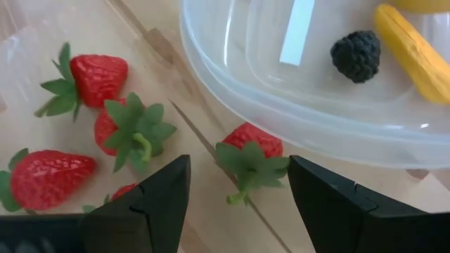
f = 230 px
[request] If the wrist camera were rolled a half turn about its viewing axis before the shot, which side of the dark ball would the strawberry at [249, 149] appear on, left or right?
[reply] Right
[request] Moving the dark ball which way, left or right, would make it more off-centre in the picture?
[reply] Right
